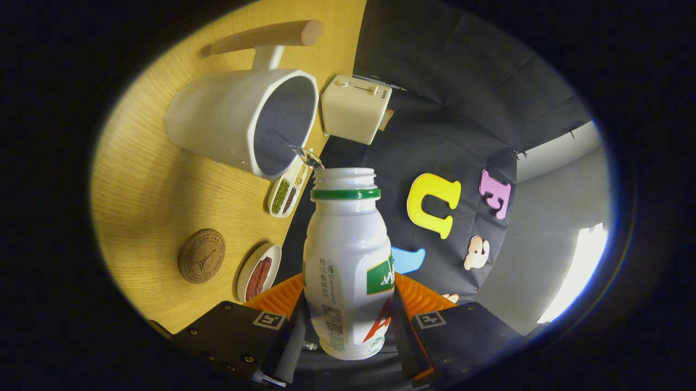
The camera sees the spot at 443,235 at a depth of 30.1 in.
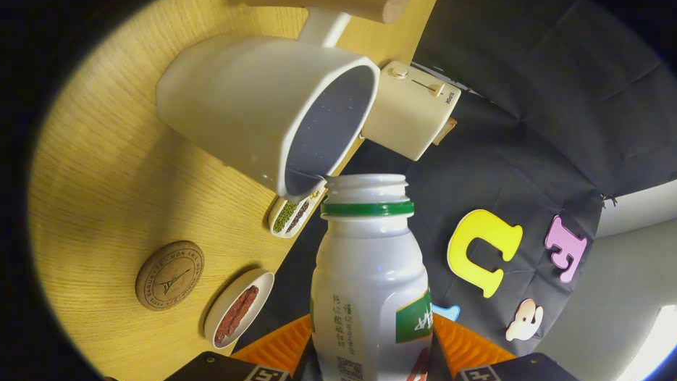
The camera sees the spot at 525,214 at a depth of 27.5 in.
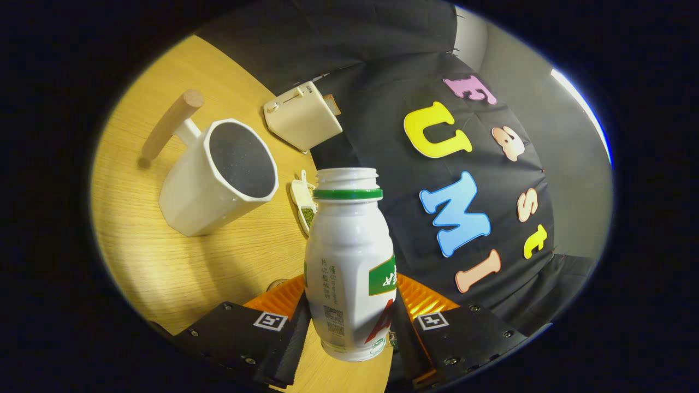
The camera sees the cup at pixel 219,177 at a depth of 3.2 in.
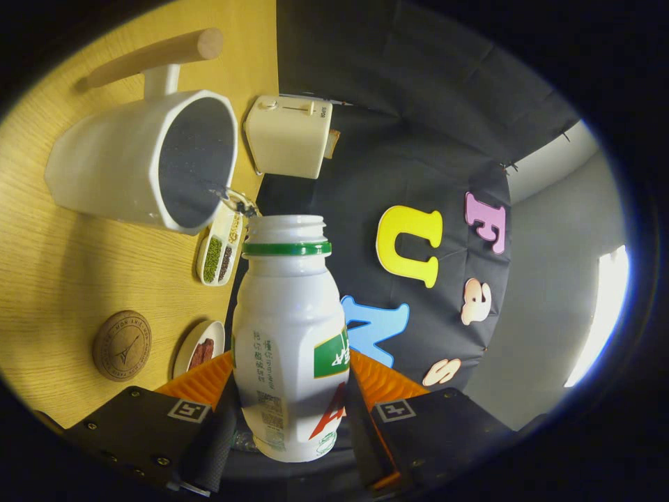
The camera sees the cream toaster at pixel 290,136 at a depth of 14.6 in.
